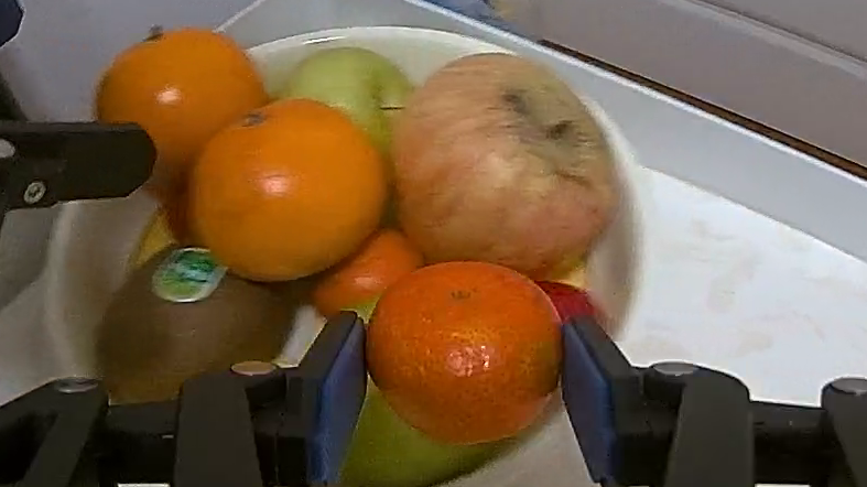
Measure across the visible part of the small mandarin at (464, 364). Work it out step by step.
Real size ≈ 3.2 cm
Opposite edges: (464, 261), (464, 446)
Apparent size = 446 - 261 = 185 px
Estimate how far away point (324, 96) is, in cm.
27.1
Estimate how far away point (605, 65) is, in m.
1.520
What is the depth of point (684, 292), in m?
0.272
